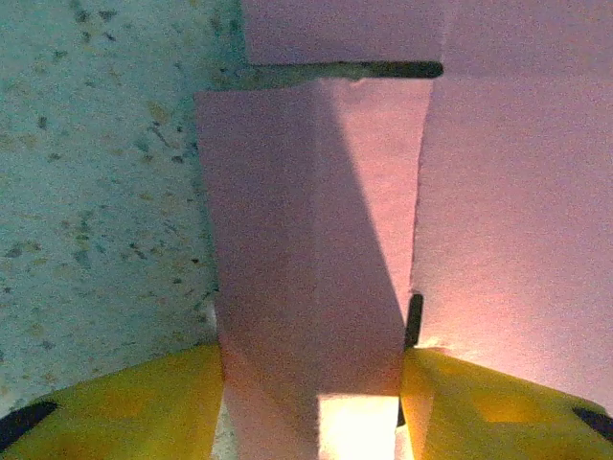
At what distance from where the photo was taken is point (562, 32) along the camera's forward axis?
0.263ft

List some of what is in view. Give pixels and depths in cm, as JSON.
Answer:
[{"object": "main sheet", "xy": [517, 192], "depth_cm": 8.7}]

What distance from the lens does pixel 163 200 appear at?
77 millimetres

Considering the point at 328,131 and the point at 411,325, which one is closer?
the point at 328,131

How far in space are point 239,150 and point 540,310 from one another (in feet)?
0.307

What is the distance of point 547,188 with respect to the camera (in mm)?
90

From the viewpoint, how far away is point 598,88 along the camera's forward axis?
0.086 metres

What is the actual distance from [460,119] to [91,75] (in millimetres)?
72

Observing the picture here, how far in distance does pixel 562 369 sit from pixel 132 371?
4.93 inches

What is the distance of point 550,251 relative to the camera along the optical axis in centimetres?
9.8

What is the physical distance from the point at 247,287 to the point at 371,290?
25mm

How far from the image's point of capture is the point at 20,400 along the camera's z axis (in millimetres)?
84

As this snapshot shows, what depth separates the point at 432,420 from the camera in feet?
0.232

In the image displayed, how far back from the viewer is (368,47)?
0.238ft

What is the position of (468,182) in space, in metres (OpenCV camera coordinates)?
(0.036, -0.010, 0.082)

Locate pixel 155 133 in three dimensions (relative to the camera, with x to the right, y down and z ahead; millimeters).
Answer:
(-30, -19, 73)
